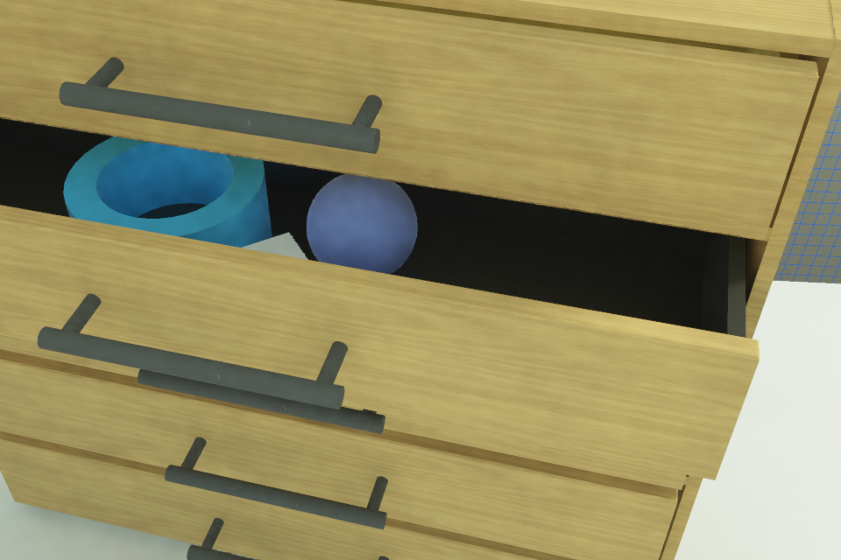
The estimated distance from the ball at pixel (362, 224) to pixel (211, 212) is eight centimetres.
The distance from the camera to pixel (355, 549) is seventy centimetres.
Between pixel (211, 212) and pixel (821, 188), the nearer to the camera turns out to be pixel (211, 212).
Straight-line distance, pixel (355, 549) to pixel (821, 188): eighty-four centimetres.
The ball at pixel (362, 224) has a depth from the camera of fifty-one centimetres.
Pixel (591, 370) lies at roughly forty-two centimetres from the camera.
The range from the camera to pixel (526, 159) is forty-four centimetres.
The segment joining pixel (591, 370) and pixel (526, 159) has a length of ten centimetres.
